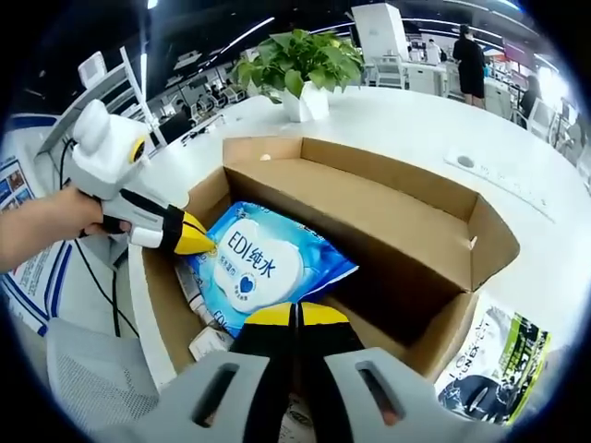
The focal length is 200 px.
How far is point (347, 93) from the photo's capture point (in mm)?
734

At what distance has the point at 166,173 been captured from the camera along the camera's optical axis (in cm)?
64.1

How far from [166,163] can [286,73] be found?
2.402 feet

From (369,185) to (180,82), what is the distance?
673.3cm

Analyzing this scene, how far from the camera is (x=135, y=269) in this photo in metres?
0.294

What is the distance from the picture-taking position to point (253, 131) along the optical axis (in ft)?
2.044

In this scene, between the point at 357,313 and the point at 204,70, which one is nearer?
the point at 357,313

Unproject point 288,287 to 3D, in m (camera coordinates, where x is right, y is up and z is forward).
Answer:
(-0.005, -0.049, 0.132)

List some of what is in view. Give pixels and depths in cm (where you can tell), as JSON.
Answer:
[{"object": "potted plant", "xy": [300, 61], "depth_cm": 37.8}, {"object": "printed packet", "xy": [489, 365]}, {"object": "open cardboard shoe box", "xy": [434, 305], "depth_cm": 9.4}, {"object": "small tube", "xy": [189, 281], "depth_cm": 20.1}]

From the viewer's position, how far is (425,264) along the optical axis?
0.090m

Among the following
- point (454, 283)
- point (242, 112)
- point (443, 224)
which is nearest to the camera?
point (454, 283)

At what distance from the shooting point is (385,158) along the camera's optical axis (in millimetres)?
233

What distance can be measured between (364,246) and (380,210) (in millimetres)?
46

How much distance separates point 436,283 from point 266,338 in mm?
98

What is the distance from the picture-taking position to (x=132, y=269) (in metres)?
0.297

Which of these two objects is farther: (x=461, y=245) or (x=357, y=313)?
(x=357, y=313)

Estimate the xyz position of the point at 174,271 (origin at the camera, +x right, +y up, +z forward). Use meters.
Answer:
(-0.163, -0.073, 0.219)

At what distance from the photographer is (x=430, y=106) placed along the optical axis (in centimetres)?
47.3
